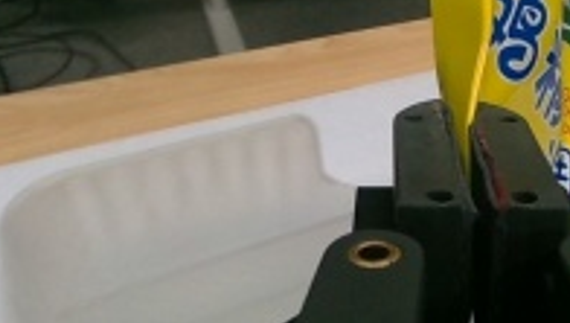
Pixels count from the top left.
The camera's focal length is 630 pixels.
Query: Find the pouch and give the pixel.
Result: (x=548, y=33)
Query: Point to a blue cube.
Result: Not in view
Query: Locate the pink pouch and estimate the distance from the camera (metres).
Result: No pink pouch in this image
